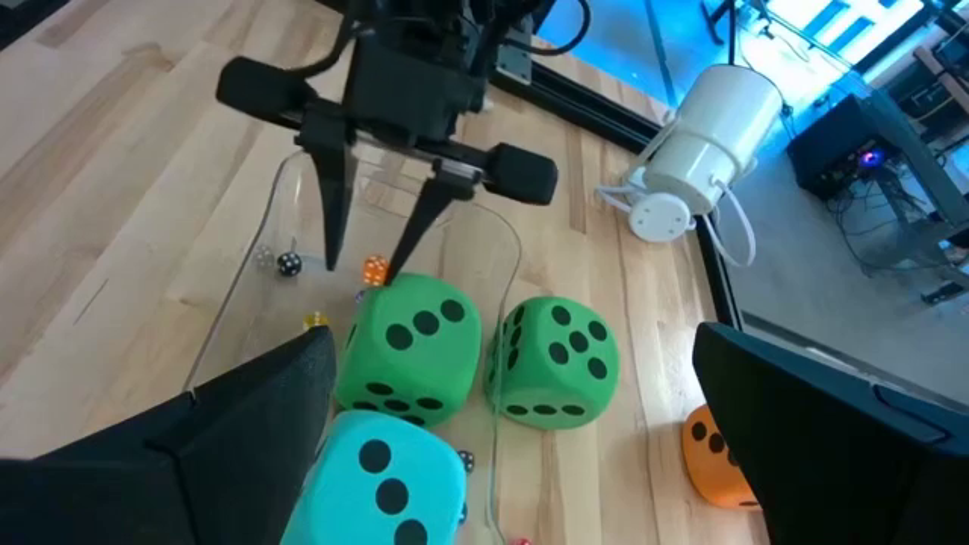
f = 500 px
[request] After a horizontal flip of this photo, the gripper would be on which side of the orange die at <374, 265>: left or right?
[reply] left
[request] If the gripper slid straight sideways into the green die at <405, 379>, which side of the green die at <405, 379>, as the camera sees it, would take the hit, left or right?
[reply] right
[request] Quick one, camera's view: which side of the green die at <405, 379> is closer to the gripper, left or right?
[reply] right
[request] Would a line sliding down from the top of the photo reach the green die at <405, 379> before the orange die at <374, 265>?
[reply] no
